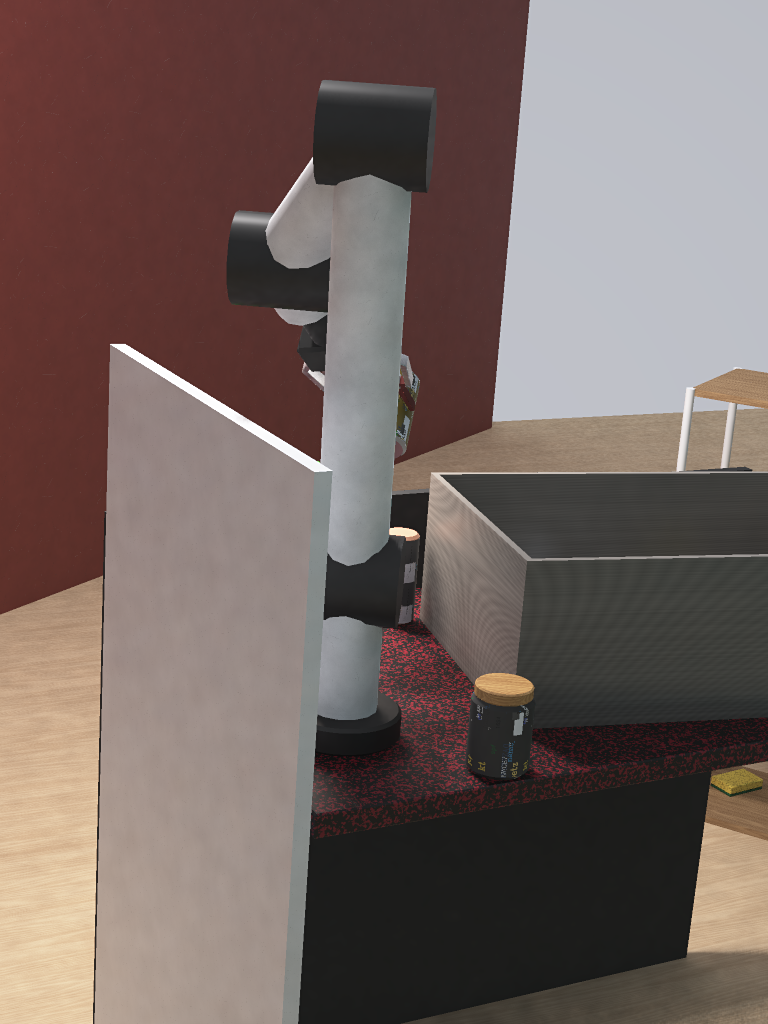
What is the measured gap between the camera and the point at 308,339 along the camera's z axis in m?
2.067

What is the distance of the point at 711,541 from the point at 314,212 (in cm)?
96.7

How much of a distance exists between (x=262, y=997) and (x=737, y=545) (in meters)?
1.050

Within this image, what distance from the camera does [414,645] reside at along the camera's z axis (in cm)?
231.5

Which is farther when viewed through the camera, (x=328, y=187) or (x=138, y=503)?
(x=138, y=503)

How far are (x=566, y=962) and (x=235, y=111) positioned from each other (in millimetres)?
3069

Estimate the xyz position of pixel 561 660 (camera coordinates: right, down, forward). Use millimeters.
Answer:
(219, 183, 2047)

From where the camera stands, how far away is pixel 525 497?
7.886ft

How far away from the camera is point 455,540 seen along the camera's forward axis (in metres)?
2.259

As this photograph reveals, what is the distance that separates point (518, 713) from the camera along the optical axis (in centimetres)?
188.9

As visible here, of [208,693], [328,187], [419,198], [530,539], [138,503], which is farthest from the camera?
[419,198]

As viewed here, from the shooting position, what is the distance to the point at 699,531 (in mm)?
2496

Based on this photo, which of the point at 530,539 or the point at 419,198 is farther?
the point at 419,198

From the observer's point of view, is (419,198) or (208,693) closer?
(208,693)

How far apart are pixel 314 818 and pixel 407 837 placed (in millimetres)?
985

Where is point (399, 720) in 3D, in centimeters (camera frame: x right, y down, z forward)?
(1.9, 24.9, 198.6)

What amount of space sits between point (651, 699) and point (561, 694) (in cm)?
12.4

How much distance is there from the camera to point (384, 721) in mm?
1967

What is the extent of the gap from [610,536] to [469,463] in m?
4.185

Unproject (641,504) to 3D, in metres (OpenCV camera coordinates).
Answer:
(0.381, -0.011, 2.457)

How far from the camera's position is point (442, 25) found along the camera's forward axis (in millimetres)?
6174

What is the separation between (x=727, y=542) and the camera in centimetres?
251.5

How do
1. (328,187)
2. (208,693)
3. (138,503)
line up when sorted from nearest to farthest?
1. (328,187)
2. (208,693)
3. (138,503)
